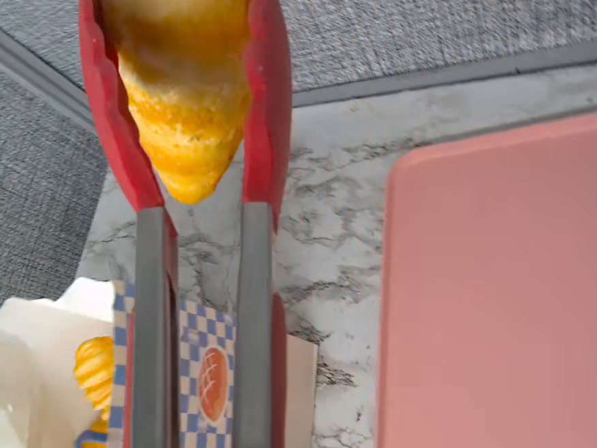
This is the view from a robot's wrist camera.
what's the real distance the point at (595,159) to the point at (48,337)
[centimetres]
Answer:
distance from the point at (595,159) to the point at (48,337) is roughly 50.2 centimetres
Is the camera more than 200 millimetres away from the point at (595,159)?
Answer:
yes
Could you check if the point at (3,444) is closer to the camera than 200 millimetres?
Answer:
no
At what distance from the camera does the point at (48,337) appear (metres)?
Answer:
From the lens, the point at (48,337) is about 0.378 metres away.
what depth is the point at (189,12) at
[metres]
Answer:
In camera coordinates, the point at (189,12) has a depth of 0.120 metres.
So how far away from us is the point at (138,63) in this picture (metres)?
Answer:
The point at (138,63) appears at a camera distance of 0.122 metres.
